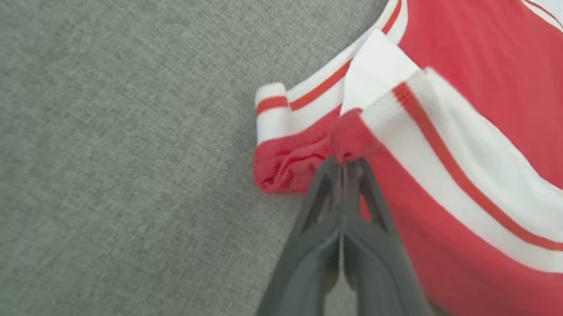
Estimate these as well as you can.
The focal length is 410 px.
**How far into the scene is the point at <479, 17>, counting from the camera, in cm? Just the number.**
19.7

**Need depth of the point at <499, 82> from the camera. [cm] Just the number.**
19.4

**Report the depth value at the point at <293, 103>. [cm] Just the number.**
13.6

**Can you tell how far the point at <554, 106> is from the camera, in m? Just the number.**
0.233

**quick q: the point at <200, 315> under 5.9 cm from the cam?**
No.

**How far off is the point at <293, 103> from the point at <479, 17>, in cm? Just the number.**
12.9

